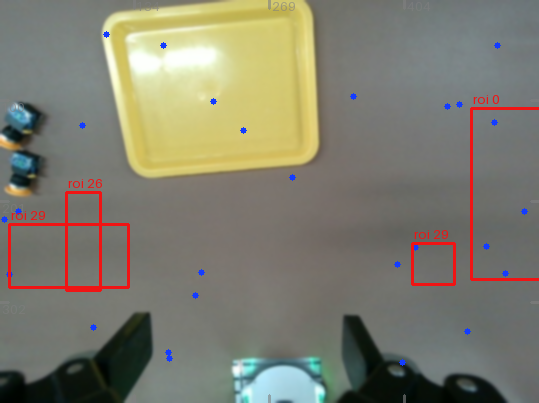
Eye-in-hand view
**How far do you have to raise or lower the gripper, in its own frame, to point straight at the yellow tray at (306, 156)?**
Around 0.094 meters up, I think.

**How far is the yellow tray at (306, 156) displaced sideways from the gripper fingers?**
0.077 meters right to line up with the yellow tray at (306, 156).

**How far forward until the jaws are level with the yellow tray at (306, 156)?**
Approximately 0.422 meters.

